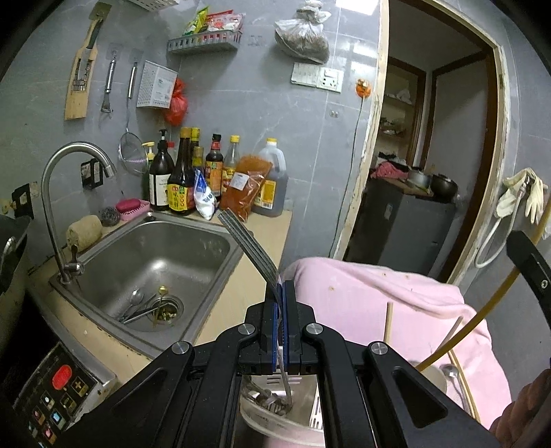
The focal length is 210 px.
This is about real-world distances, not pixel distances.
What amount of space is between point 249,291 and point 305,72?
2.236 feet

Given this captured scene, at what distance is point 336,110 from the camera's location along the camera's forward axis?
1.991 ft

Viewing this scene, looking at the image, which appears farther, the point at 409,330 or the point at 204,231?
the point at 204,231

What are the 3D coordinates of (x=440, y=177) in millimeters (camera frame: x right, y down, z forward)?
(1070, -358, 1037)

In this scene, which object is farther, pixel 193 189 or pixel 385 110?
pixel 385 110

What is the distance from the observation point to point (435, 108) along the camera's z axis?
124.0 cm

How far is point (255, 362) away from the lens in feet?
0.216

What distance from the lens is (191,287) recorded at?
22.09 inches

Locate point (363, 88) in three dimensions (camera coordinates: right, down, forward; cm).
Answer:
(28.9, -48.4, 54.3)

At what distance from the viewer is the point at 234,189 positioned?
2.087 ft

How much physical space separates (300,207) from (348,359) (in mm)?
726

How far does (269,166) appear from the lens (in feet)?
2.039

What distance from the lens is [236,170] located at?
2.202 feet

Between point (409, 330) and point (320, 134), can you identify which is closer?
point (409, 330)

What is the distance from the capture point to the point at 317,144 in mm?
667

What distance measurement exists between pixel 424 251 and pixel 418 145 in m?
1.094

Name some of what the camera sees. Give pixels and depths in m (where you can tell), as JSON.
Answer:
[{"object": "sink", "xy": [207, 241], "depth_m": 0.563}, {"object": "white holder", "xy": [262, 419]}, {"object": "fork", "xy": [246, 241]}]

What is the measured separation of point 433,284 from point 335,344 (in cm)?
52.6
